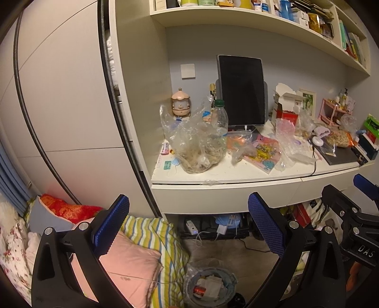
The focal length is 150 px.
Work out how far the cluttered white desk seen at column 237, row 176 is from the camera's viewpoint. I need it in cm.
48
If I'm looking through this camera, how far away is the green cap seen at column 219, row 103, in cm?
44
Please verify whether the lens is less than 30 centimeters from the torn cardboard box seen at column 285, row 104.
No
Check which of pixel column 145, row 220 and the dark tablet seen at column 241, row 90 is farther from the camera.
pixel column 145, row 220
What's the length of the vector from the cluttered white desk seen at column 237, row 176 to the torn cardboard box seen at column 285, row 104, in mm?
505
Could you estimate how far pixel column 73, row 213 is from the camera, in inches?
23
